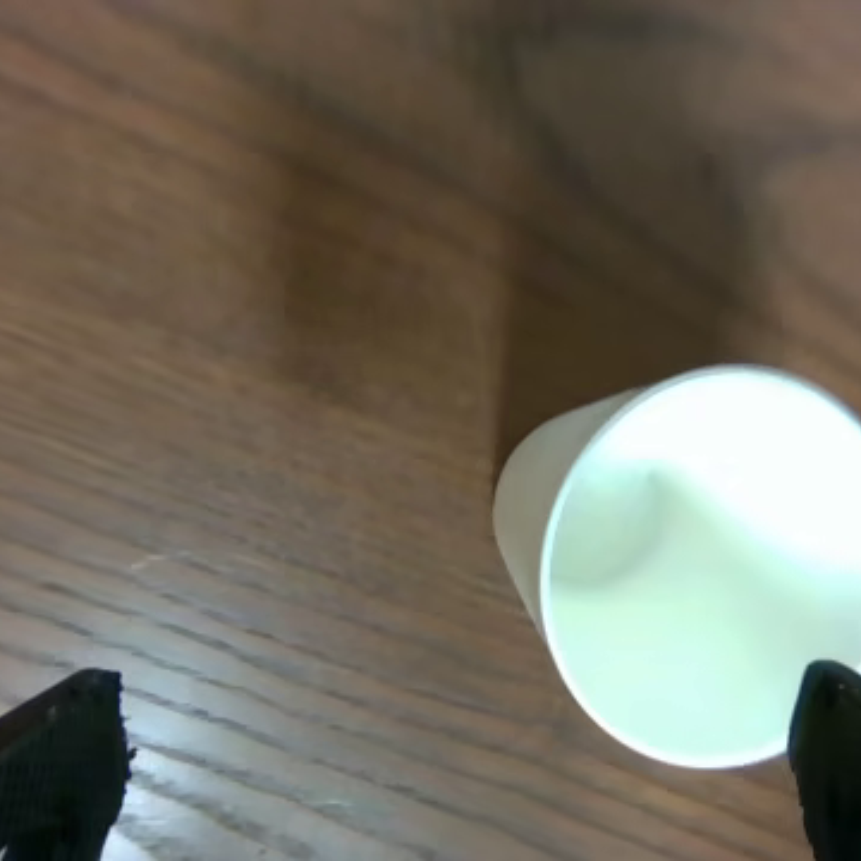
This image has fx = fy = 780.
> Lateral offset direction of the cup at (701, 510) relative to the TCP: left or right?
right
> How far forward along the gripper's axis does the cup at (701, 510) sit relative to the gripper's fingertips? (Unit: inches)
4.5
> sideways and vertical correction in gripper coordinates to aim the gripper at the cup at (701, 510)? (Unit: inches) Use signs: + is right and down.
[2.9, 1.7]
